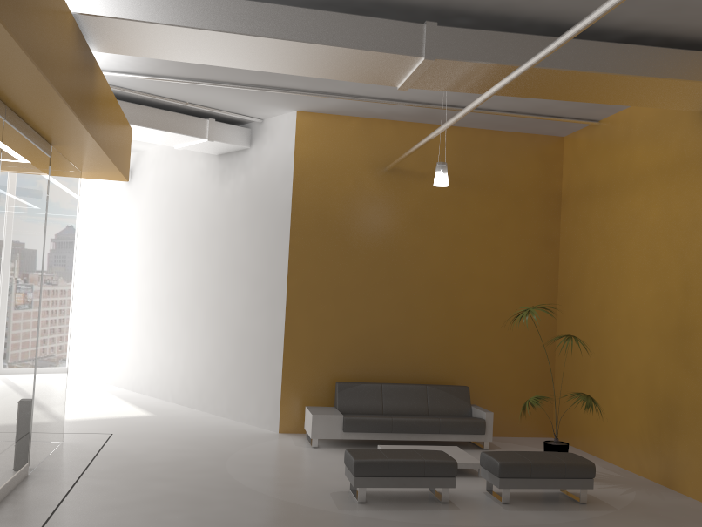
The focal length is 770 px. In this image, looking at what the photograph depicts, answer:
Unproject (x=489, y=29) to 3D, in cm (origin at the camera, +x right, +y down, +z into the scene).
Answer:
(131, -221, 726)

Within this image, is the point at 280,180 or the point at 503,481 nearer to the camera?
the point at 503,481

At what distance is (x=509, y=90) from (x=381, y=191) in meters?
3.69

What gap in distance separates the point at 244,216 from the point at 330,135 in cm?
190

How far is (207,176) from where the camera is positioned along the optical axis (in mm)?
12723

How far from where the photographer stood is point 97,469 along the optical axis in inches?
318

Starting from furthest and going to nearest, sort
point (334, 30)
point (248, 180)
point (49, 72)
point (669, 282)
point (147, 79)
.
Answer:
point (248, 180) > point (147, 79) > point (669, 282) > point (334, 30) > point (49, 72)

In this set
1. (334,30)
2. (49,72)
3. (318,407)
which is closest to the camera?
(49,72)

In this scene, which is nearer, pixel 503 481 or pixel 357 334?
pixel 503 481

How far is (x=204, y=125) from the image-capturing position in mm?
11269

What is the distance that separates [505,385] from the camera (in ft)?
36.9

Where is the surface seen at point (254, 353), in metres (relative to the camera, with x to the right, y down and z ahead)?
(-1.40, 1.31, 11.28)

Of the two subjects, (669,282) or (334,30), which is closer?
(334,30)

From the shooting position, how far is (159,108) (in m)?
11.2

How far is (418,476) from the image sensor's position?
23.8ft

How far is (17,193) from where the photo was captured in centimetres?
671

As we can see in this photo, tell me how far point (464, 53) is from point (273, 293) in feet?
17.3

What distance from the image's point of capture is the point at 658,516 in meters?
7.18

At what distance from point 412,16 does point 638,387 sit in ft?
16.8

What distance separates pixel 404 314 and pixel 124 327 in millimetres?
6301

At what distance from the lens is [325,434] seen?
32.0 ft

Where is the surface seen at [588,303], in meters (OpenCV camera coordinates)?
(3.25, 0.55, 10.49)

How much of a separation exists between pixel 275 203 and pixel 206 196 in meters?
2.03
